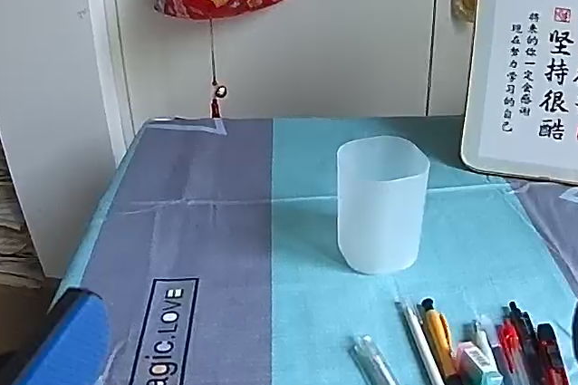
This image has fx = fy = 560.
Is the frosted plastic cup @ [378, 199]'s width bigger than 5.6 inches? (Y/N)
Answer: N.
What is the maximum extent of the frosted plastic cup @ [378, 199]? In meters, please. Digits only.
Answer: 0.117
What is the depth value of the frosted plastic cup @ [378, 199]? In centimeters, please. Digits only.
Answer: 42.7
